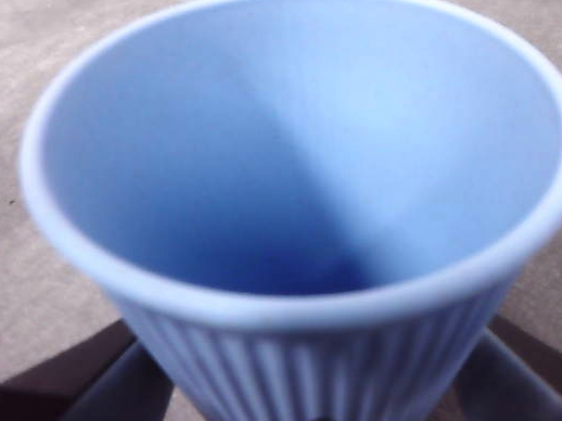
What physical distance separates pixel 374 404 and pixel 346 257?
66mm

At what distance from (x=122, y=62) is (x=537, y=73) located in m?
0.07

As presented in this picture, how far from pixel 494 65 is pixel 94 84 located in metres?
0.07

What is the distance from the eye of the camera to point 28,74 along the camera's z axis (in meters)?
0.36

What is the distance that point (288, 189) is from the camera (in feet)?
0.41

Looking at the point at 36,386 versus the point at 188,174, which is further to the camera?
the point at 188,174

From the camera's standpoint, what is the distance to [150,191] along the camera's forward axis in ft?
0.33

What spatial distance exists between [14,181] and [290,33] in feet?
0.72

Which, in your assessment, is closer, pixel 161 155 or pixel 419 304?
pixel 419 304

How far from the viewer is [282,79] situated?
10.9cm

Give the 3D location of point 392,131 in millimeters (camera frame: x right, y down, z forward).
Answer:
(24, -17, 104)

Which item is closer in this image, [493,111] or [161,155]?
[493,111]

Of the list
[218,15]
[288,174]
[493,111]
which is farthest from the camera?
[288,174]

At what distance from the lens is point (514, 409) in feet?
0.30

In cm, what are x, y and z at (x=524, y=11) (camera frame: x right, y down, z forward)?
(14.3, -11.7, 27.8)

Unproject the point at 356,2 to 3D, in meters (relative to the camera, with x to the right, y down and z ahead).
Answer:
(0.015, -0.040, 0.093)

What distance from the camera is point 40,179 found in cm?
6.7

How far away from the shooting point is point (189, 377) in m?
0.07

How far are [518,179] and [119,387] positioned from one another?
8.4 cm

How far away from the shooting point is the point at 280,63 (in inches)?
4.21

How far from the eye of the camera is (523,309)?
0.15 meters

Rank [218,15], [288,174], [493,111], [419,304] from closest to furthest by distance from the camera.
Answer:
[419,304]
[493,111]
[218,15]
[288,174]

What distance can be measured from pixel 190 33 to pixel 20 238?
17.7 centimetres
